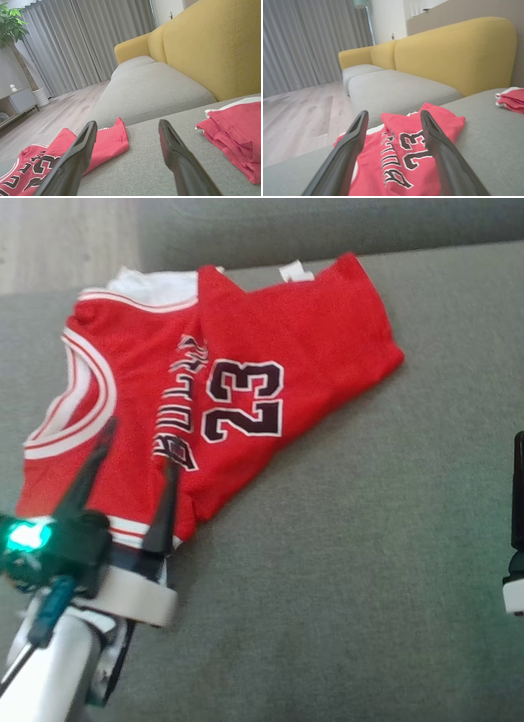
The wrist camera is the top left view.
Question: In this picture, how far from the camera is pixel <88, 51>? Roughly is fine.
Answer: ~3.6 m

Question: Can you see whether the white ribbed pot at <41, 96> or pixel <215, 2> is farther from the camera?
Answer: The white ribbed pot at <41, 96>

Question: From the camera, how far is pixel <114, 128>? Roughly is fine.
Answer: ~0.4 m

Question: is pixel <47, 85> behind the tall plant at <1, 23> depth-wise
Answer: Yes

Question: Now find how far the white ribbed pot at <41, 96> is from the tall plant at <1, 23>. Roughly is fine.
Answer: ~1.4 m

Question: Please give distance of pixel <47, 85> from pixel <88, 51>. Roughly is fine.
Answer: ~1.3 m

